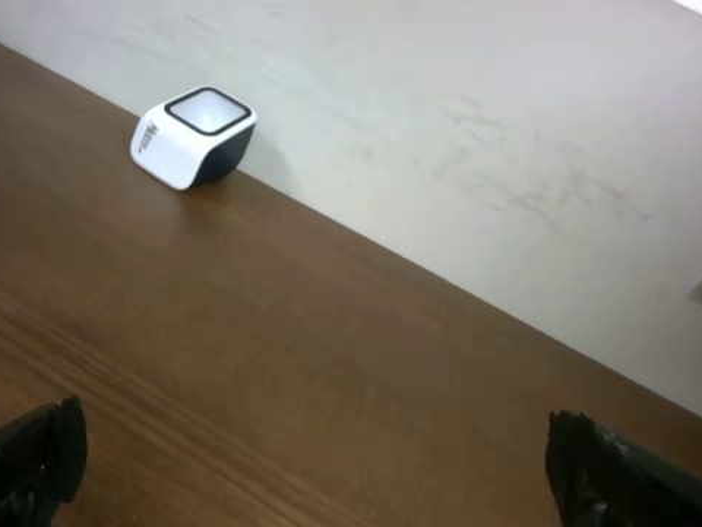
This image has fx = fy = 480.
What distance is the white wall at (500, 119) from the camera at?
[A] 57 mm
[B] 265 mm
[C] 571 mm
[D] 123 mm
C
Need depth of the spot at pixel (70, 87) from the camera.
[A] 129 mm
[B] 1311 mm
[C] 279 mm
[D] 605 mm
D
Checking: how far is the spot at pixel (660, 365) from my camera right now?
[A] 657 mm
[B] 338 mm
A
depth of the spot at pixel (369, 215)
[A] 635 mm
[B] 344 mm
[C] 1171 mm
A
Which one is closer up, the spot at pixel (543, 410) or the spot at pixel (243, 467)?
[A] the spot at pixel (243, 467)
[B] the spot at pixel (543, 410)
A
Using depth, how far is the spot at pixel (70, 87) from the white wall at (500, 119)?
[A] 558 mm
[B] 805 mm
A
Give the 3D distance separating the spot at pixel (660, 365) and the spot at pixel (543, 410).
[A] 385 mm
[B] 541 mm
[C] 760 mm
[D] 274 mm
D
